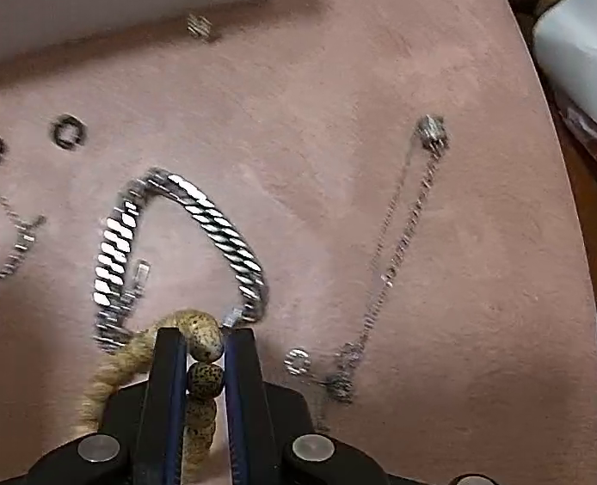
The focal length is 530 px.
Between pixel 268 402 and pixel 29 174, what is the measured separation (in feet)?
0.495

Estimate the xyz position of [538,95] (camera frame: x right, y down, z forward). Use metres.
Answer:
(0.101, -0.057, 0.196)

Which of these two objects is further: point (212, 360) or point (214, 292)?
point (214, 292)

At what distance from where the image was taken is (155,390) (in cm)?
9.0

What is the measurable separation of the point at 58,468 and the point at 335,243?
13.3cm

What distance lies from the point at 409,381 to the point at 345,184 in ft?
0.240

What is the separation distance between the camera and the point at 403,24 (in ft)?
0.652

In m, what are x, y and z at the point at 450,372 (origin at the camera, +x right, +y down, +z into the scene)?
(0.055, 0.046, 0.180)

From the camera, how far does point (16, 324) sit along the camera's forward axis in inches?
7.12

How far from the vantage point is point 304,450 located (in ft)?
0.254

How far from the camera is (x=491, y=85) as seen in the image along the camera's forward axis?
195mm

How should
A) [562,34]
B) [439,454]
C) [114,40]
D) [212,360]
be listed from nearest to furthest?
[212,360], [439,454], [114,40], [562,34]

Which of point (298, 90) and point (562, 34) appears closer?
point (298, 90)

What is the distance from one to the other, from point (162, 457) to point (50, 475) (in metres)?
0.018

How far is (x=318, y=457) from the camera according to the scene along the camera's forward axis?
7.6cm

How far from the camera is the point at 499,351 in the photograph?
0.181 metres

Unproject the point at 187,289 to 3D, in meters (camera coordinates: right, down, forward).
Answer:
(-0.039, 0.017, 0.183)

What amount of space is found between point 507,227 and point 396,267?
0.046 m

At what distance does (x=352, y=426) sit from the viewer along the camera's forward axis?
0.581 ft

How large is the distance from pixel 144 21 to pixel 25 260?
109mm

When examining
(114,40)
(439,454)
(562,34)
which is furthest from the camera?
(562,34)

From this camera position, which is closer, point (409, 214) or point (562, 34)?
point (409, 214)

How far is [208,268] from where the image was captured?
185 mm
